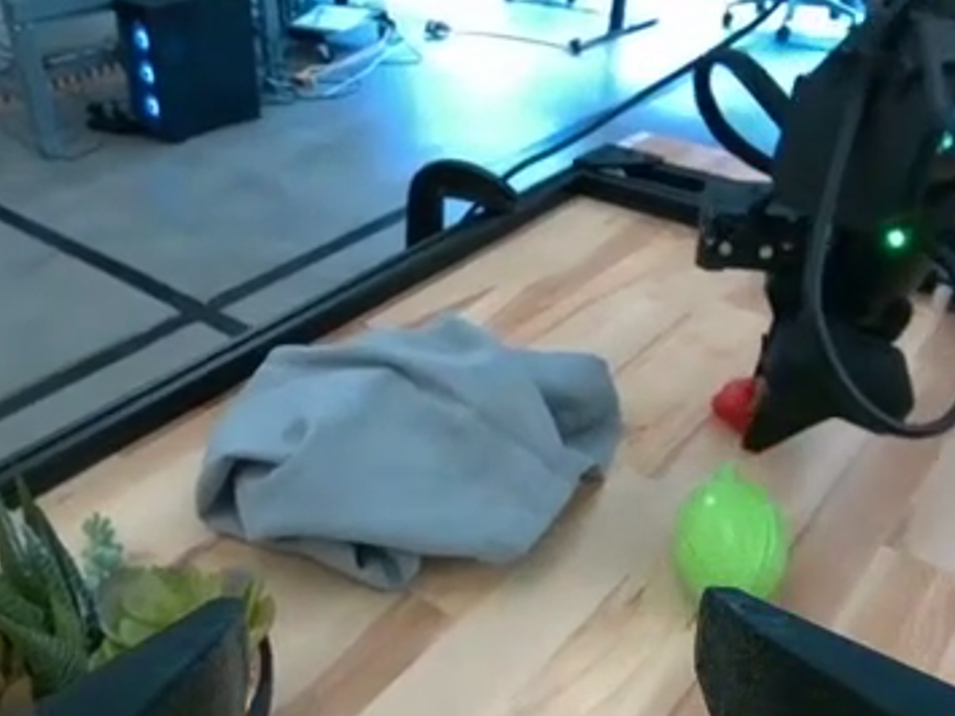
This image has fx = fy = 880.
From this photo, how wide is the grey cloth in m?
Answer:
0.183 metres
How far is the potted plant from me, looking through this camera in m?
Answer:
0.284 metres
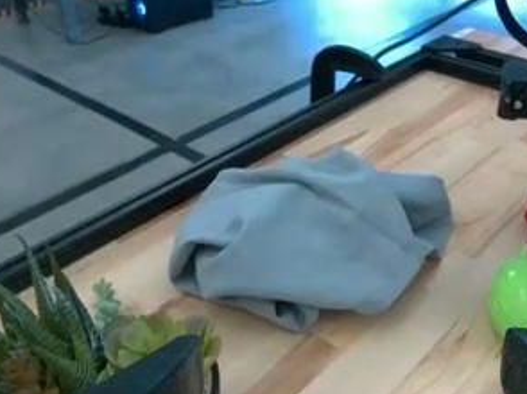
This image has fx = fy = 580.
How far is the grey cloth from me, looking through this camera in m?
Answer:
0.427 metres
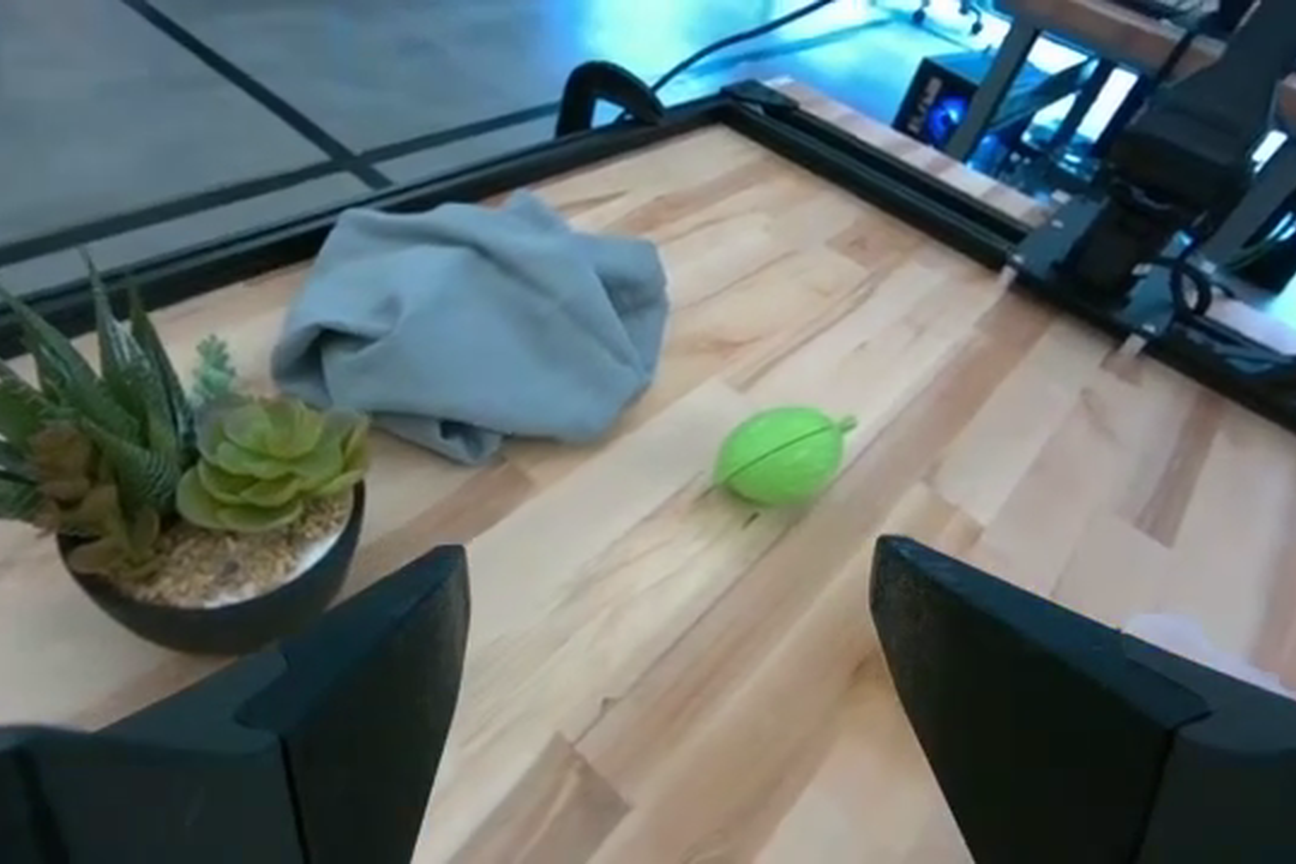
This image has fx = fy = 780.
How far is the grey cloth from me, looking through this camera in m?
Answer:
0.392 metres
